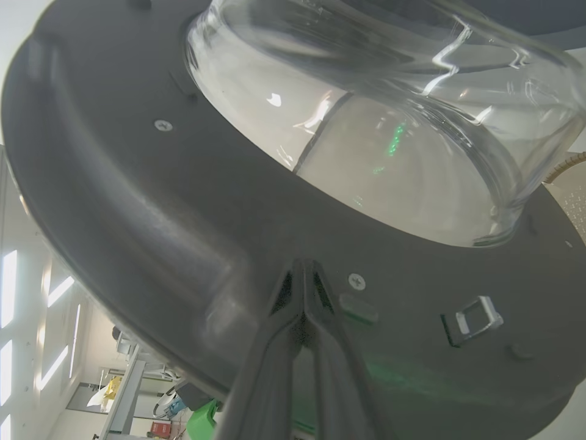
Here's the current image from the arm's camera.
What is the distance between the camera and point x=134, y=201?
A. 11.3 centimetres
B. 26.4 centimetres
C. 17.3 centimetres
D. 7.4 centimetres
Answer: A
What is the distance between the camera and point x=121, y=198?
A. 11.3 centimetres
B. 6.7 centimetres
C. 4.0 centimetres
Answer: A
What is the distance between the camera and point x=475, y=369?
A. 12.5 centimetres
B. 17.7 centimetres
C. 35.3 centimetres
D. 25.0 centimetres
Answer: A
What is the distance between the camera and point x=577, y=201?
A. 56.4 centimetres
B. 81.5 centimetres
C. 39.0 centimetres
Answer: C
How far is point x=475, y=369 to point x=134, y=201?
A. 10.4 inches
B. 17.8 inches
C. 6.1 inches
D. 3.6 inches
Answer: C
